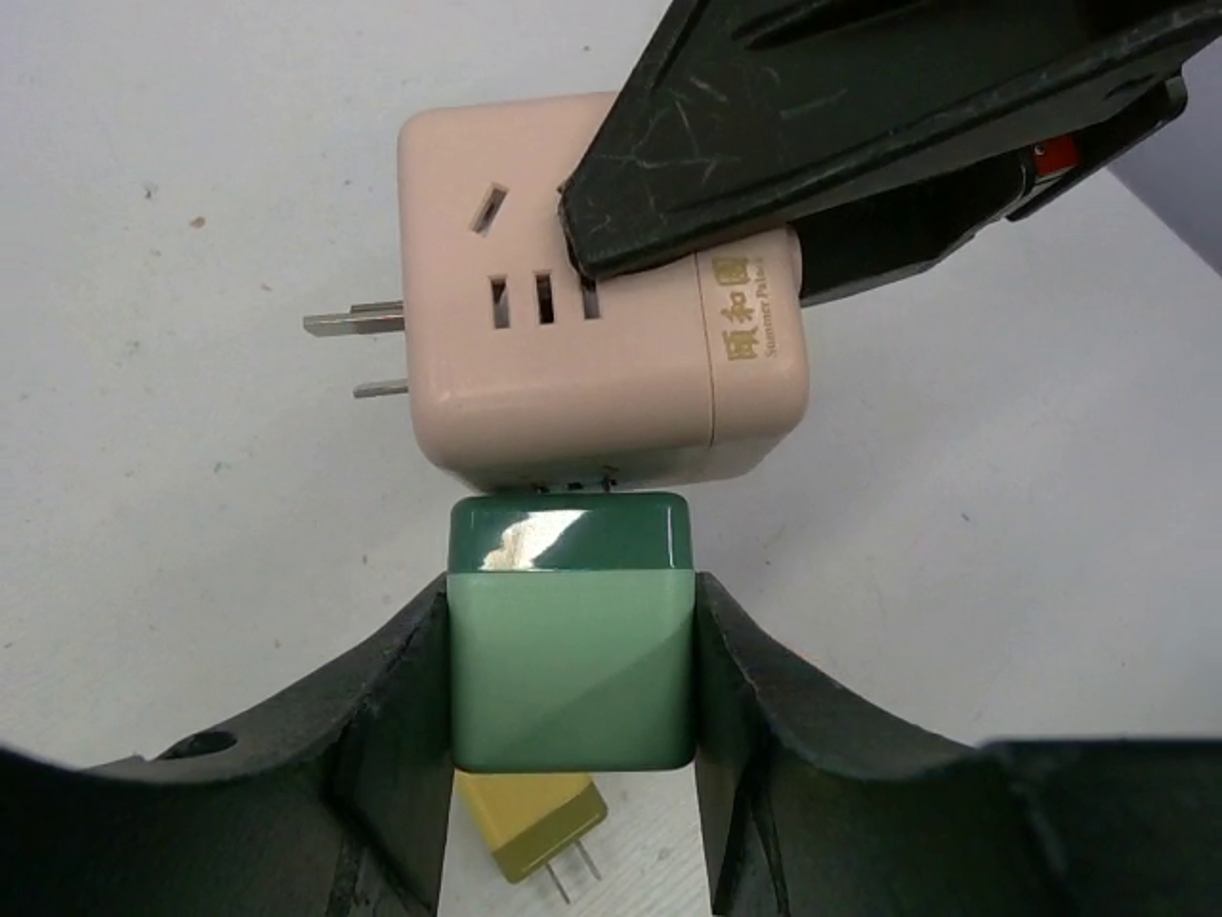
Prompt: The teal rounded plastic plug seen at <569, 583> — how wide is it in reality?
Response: 4.0 centimetres.

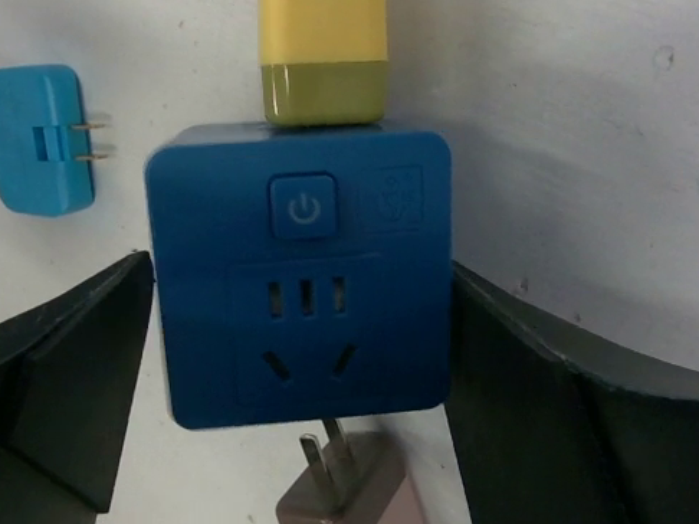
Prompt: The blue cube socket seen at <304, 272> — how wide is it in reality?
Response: 5.6 centimetres.

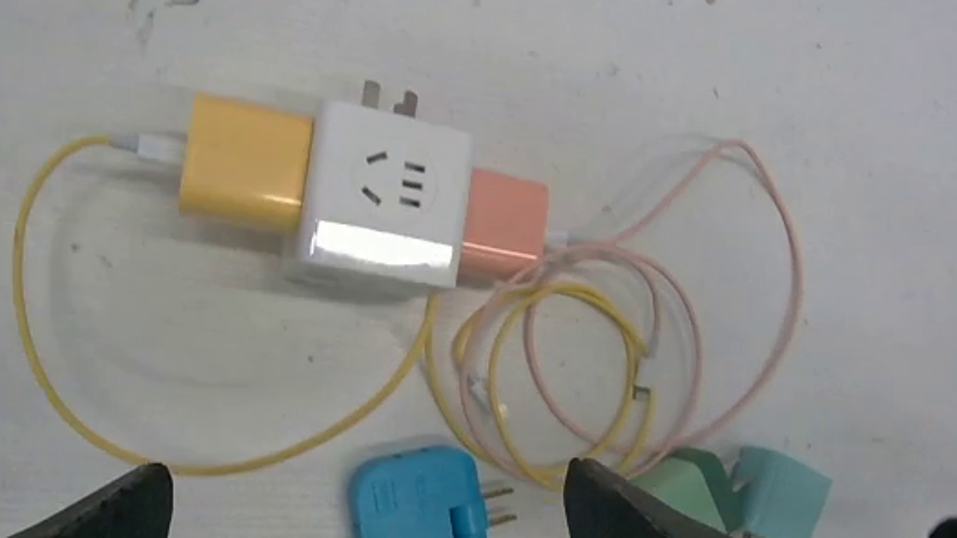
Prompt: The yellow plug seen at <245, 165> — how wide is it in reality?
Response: 4.0 centimetres.

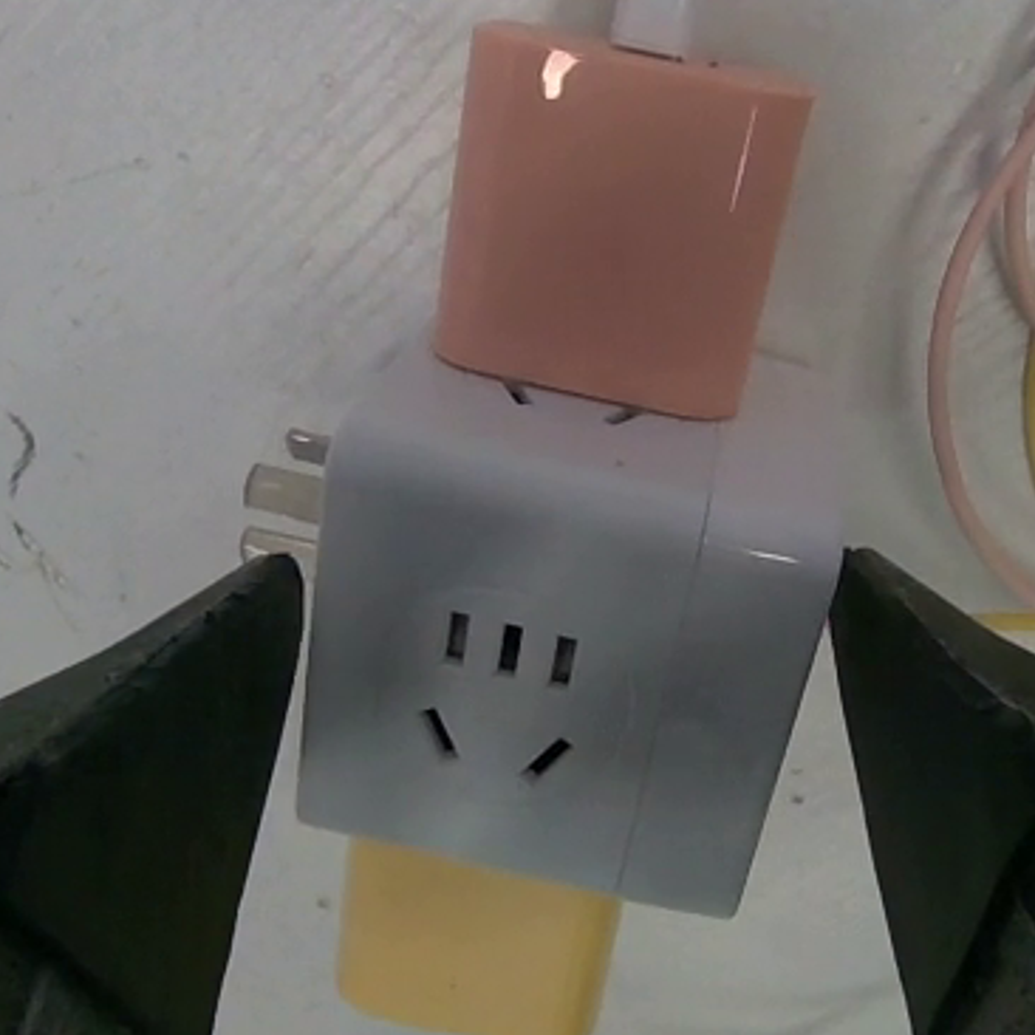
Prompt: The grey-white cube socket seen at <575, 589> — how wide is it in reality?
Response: 5.7 centimetres.

